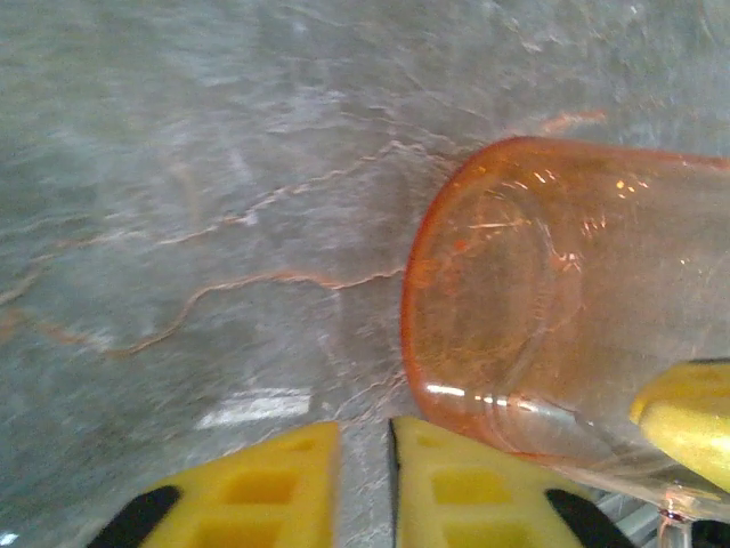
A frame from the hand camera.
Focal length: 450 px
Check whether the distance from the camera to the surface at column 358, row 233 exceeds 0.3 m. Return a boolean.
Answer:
false
